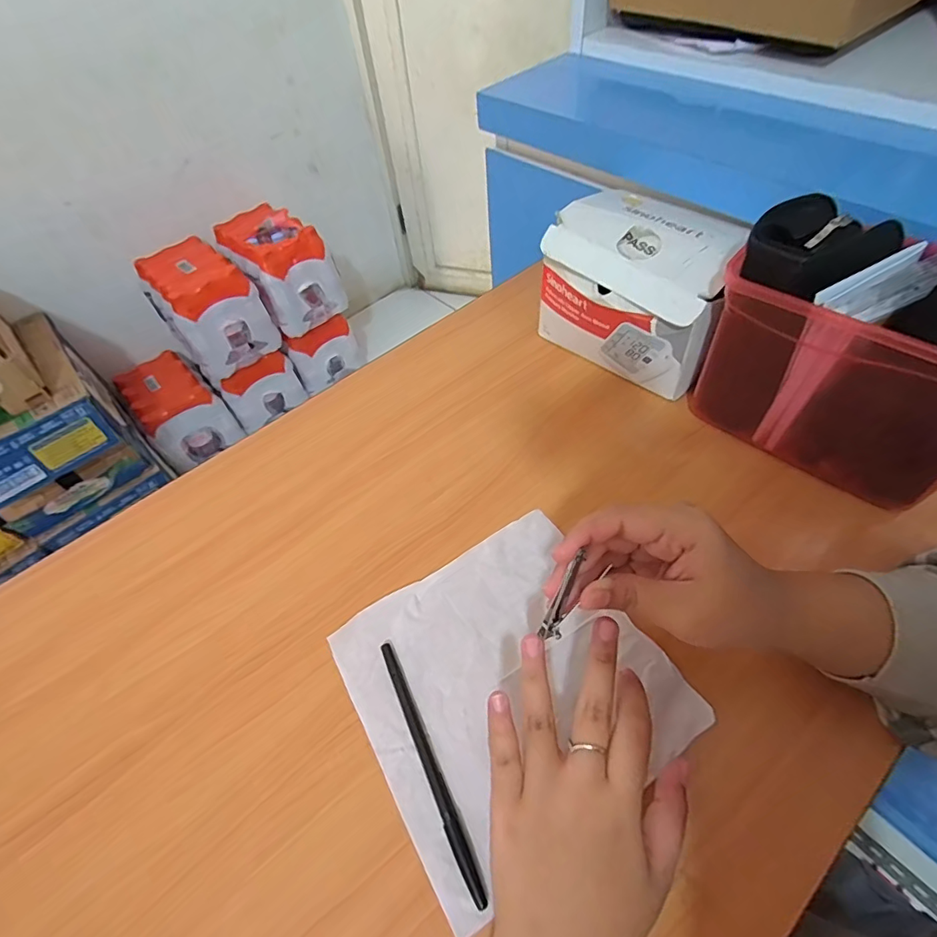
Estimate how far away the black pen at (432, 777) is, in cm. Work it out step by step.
Opposite edges: (386, 642), (484, 910)
Actual span across the line of sight ≈ 17.2 cm
Span in the image = √((484 − 386)² + (910 − 642)²) = 285 px
Focal length ≈ 490 px
Distance from the camera = focal length × actual span / span in the image = 490 × 17.2 / 285 = 29.6 cm
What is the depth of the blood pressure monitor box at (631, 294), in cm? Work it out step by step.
Opposite edges: (540, 246), (720, 312)
Actual span across the line of sight ≈ 17.6 cm
Span in the image = √((720 − 540)² + (312 − 246)²) = 192 px
Distance from the camera = focal length × actual span / span in the image = 490 × 17.6 / 192 = 44.9 cm
